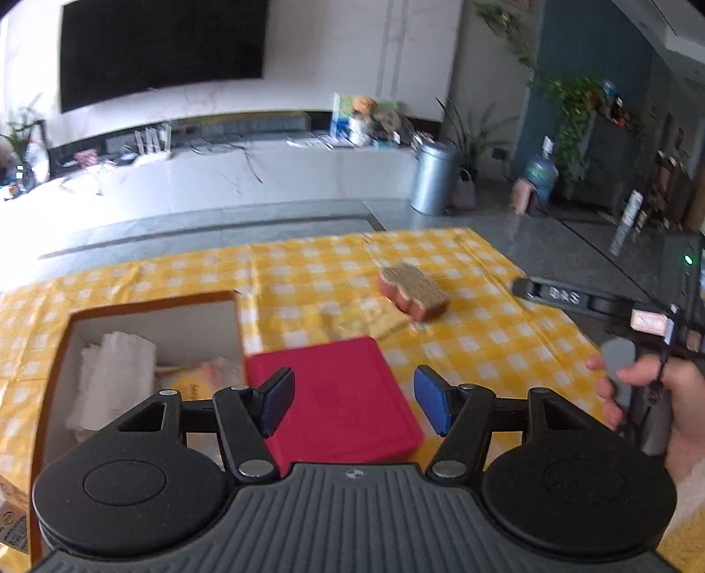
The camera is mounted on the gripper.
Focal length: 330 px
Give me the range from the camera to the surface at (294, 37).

approximately 134.3 cm

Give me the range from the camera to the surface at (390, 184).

approximately 184.4 cm

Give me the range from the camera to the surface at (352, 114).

approximately 167.4 cm

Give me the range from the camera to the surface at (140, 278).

approximately 49.5 cm

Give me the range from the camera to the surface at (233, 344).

approximately 37.3 cm

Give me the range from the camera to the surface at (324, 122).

approximately 174.3 cm

